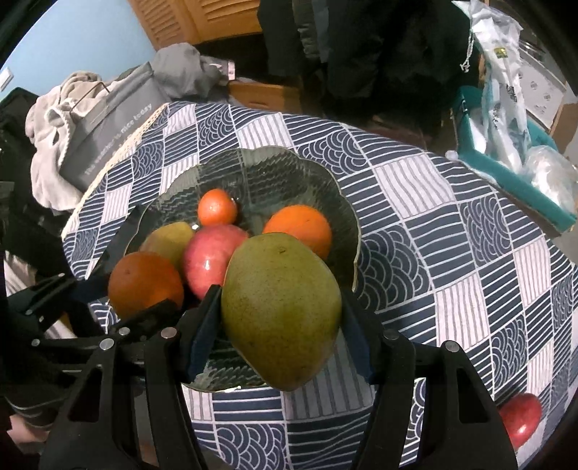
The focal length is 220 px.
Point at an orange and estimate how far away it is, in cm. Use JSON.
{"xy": [303, 222], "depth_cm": 16.4}
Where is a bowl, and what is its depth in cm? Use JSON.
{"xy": [266, 180], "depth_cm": 26.6}
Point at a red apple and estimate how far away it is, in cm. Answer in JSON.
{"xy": [209, 250], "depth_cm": 16.6}
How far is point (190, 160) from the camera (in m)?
0.33
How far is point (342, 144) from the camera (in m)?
0.25
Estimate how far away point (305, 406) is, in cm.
13.4
